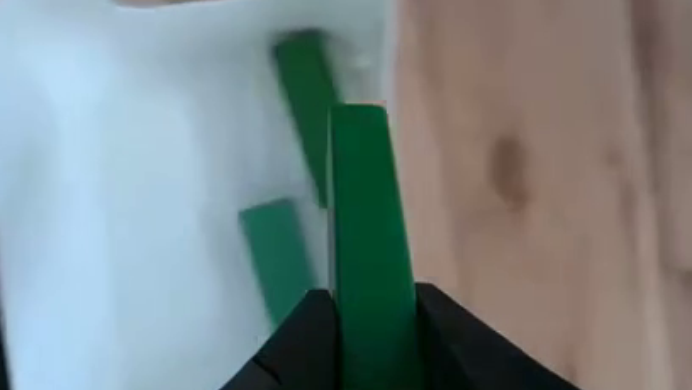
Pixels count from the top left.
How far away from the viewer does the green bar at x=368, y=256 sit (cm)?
10.0 centimetres
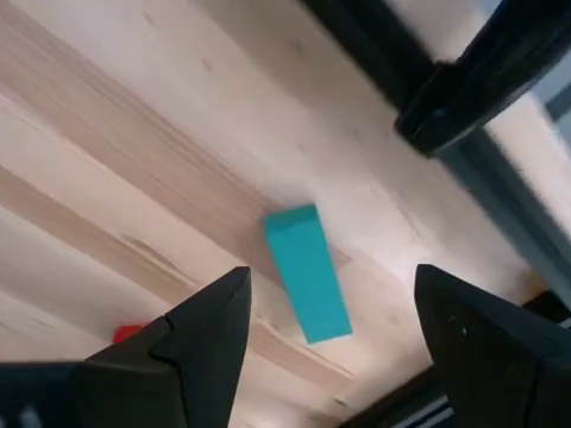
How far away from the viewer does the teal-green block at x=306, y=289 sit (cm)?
17.8 centimetres
